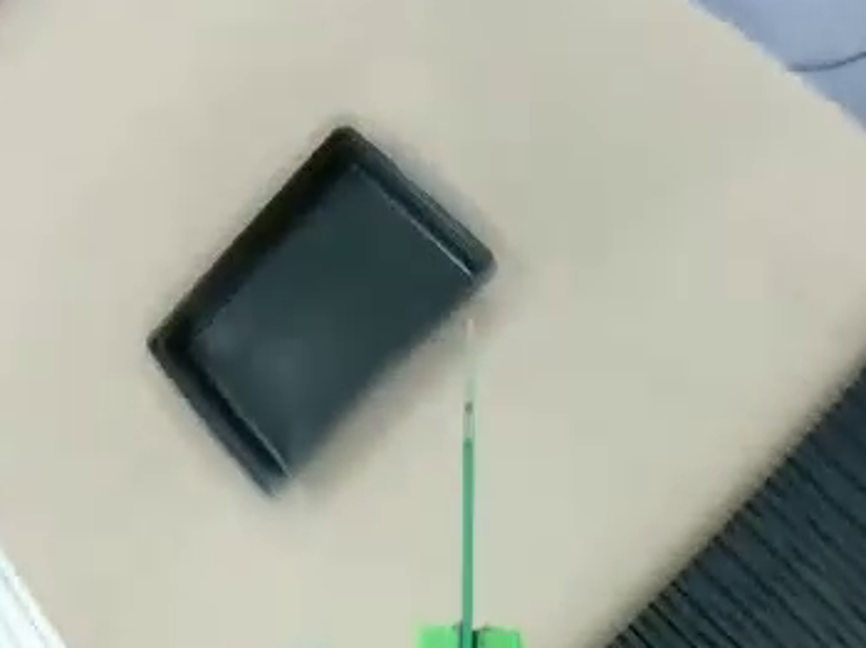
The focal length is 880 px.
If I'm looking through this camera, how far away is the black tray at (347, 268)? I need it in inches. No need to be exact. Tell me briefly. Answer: In camera coordinates, the black tray at (347, 268) has a depth of 21 inches.
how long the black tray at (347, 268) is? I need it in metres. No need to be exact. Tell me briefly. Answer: The estimated length of the black tray at (347, 268) is 0.19 metres.
